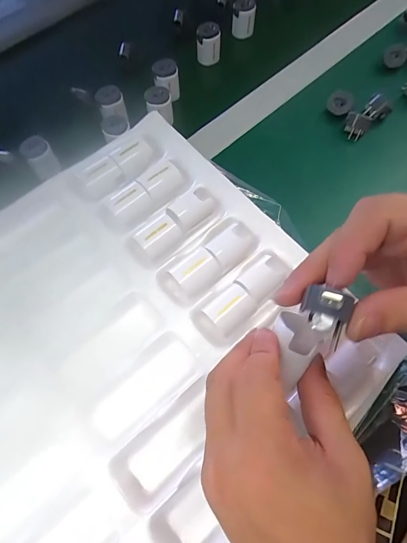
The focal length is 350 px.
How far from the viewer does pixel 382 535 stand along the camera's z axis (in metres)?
0.24

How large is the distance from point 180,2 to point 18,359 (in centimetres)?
96.0

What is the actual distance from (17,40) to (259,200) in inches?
40.97

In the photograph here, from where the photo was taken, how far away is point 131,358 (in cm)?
27.4

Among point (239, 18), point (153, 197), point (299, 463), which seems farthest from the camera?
point (239, 18)

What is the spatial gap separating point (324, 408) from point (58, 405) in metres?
0.19

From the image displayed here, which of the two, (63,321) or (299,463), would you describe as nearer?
(299,463)

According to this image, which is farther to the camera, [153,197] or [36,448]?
[153,197]

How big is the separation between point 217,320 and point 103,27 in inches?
39.78

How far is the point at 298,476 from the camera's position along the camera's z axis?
5.65 inches

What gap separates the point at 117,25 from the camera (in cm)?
93.3

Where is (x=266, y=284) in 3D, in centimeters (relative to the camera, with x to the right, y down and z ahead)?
(5.0, 1.0, 27.6)

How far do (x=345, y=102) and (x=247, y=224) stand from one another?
0.22 meters

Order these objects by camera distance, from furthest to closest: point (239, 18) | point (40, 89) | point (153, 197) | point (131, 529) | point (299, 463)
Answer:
point (40, 89)
point (239, 18)
point (153, 197)
point (131, 529)
point (299, 463)

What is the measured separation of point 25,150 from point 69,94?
88.3 centimetres

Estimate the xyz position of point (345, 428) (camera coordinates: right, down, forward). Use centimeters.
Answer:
(7.4, 8.1, 18.2)

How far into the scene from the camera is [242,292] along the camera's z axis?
0.909 ft

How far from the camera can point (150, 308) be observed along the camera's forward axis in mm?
282

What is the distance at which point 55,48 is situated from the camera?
1021 mm

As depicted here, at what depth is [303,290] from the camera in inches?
7.35

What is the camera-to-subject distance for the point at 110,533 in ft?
0.73

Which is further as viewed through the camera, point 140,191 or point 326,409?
point 140,191

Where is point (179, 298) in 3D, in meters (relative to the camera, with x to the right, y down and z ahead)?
(-0.020, 0.023, 0.297)
